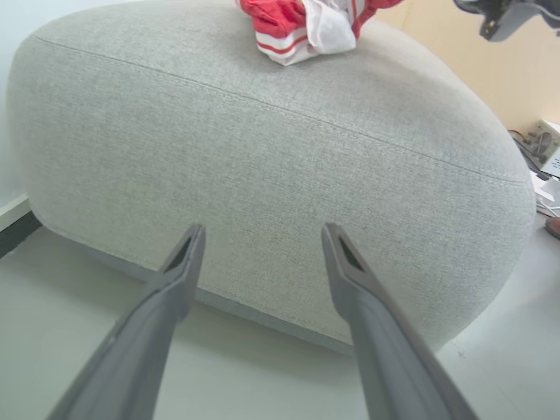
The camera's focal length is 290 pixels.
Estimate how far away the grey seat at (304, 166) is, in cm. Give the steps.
True size ≈ 48.3 cm
Endpoints: (14, 61), (523, 246)
Size in pixels = √((523 − 14)² + (246 − 61)²) = 542 px
Depth = focal length × true size ÷ size in pixels = 290 × 48.3 ÷ 542 = 25.8 cm
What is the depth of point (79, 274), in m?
0.412
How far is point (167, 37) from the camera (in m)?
0.260
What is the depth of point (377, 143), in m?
0.232
